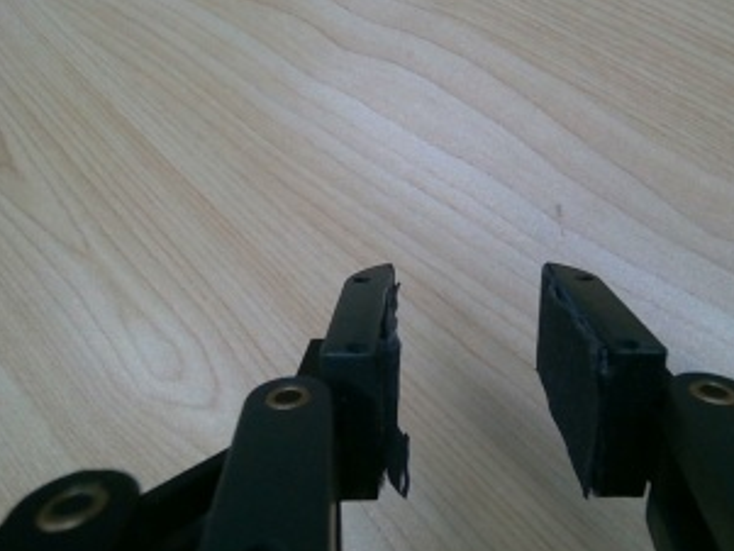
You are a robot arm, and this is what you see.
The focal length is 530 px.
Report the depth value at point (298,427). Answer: 6.4 centimetres.
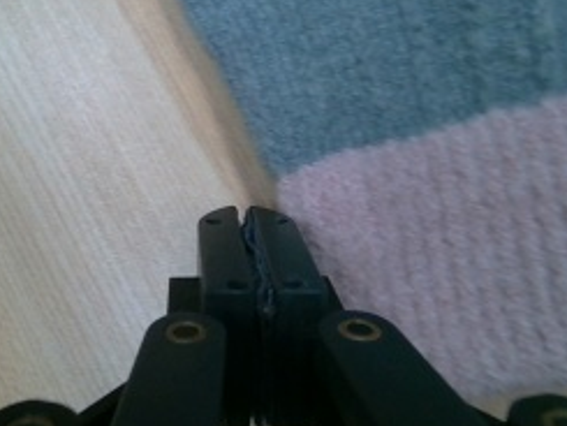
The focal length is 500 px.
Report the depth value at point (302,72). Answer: 11.2 centimetres.
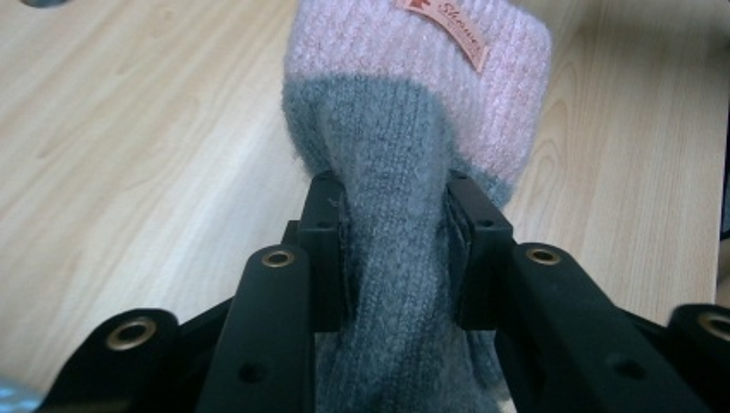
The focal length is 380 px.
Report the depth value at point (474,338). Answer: 9.4 centimetres.
